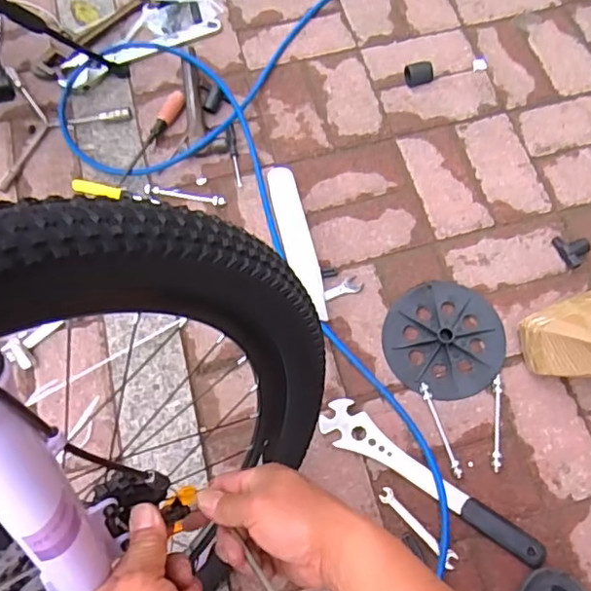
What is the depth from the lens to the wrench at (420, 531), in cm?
71.0
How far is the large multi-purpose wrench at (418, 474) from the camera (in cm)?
72.9
